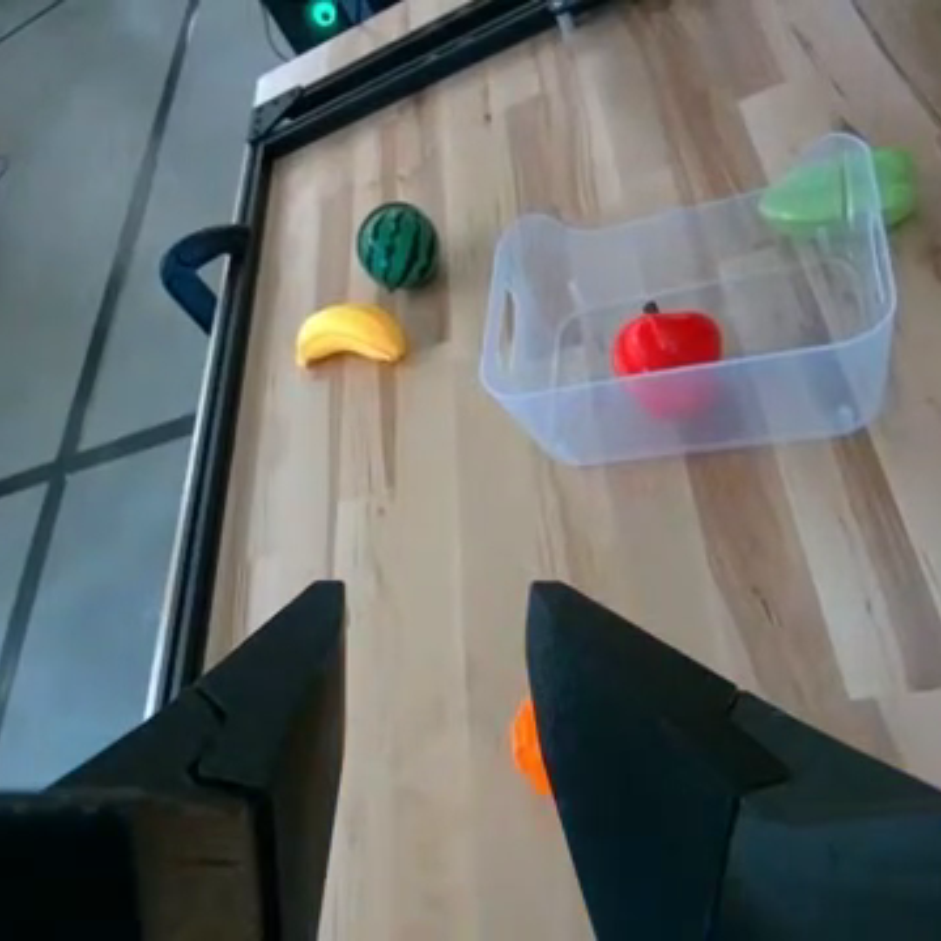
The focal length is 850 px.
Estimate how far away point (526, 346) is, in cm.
51.1
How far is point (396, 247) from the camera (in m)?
0.610
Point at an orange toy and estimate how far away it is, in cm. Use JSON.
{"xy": [516, 733], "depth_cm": 41.9}
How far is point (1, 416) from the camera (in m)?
2.623
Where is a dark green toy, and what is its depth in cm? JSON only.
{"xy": [401, 233], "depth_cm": 60.9}
